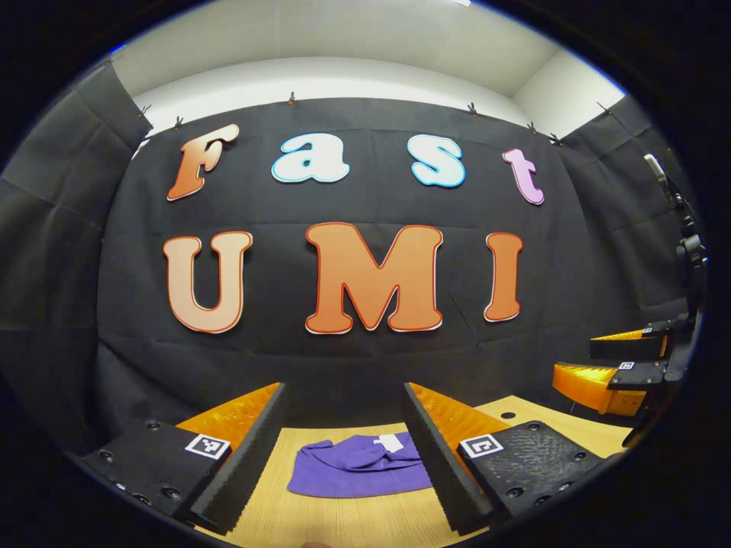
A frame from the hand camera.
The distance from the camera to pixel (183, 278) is 65.1cm.
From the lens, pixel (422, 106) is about 82.4cm away.
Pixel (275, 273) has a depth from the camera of 70.1cm.
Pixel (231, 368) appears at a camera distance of 66.2cm.
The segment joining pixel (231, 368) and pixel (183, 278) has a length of 38.6cm.
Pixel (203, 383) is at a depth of 63.7cm.
